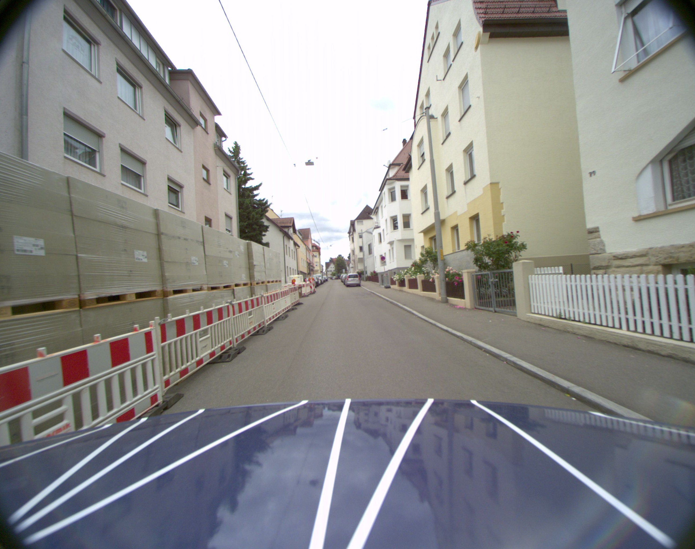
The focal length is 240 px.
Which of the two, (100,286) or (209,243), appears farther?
(209,243)

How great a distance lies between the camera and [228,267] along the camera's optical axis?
19.4 ft

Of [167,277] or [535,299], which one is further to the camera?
[535,299]

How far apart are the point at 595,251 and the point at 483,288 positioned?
3150mm

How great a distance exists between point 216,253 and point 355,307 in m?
7.80

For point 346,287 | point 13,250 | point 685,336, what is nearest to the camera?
point 13,250

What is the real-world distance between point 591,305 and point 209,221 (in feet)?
50.6

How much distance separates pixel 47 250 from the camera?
2.27 metres

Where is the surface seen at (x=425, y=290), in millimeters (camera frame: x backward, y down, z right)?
(-13023, 697, 4084)

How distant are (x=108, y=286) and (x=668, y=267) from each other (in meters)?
9.26

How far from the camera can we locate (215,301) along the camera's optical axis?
526cm

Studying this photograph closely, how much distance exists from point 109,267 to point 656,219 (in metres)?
9.28

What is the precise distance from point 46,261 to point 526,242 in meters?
12.9

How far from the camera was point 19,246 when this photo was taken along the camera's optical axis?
207 centimetres

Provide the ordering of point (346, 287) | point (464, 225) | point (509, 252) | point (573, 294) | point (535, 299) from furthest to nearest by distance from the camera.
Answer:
point (346, 287) → point (464, 225) → point (509, 252) → point (535, 299) → point (573, 294)

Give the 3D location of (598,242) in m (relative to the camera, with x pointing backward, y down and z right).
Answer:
(-6.07, -0.87, 6.21)

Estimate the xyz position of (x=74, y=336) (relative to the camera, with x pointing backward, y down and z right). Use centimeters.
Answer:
(-247, 60, -278)

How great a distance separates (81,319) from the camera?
251 centimetres

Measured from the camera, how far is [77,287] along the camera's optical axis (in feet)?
8.19

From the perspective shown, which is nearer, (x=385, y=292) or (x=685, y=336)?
(x=685, y=336)

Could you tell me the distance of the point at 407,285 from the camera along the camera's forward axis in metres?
16.4

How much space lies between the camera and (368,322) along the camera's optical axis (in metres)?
8.28

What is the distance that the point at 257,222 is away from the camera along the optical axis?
23.4 meters
